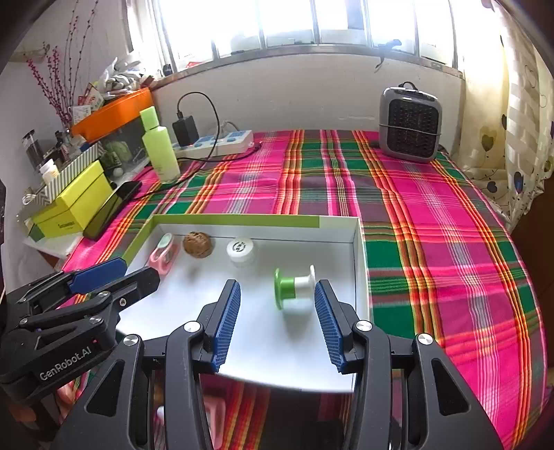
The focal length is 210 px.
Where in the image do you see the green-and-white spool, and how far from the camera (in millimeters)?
[294, 287], 158 millimeters

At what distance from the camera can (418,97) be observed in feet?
0.78

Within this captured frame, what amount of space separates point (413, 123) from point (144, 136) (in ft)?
1.54

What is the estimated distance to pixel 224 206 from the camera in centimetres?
28.4

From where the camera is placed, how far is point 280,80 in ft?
1.49

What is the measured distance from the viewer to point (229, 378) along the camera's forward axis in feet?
0.44

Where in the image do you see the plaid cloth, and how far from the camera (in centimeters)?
(432,242), 19.2 centimeters

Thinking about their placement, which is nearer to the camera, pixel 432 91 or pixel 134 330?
pixel 134 330

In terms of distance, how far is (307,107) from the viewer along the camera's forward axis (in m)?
0.50

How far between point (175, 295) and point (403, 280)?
223 mm

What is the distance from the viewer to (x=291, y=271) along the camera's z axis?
0.20 metres

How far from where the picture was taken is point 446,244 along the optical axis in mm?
186

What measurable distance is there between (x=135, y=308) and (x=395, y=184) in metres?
0.37

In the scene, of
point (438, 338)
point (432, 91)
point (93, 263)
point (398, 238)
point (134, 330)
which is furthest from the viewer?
point (432, 91)

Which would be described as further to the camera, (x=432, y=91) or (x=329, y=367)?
(x=432, y=91)

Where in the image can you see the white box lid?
(360, 263)

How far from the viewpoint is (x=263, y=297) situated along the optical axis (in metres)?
0.18

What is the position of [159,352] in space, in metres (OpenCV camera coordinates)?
(-0.045, 0.047, 0.064)

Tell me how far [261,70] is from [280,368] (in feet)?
2.00

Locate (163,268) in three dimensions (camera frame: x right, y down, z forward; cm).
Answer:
(-12.1, 3.9, 20.6)
